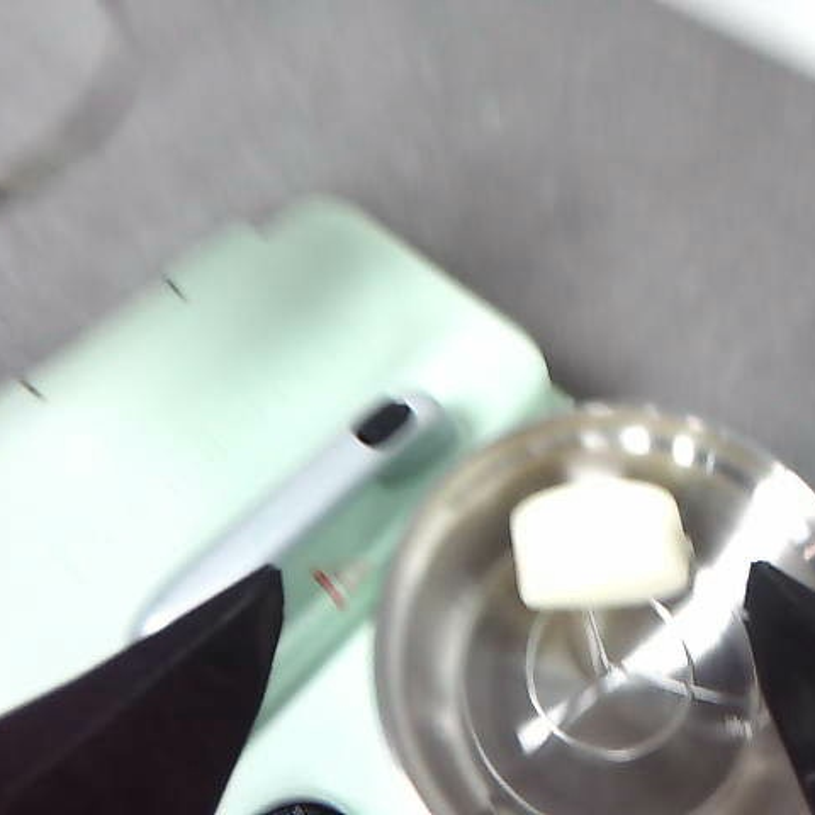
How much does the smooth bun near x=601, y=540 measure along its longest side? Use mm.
61

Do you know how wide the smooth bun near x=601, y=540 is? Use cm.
4.3

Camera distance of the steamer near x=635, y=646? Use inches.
11.0

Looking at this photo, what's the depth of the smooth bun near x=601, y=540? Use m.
0.258

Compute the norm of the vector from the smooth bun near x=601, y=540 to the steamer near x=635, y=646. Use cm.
5.0

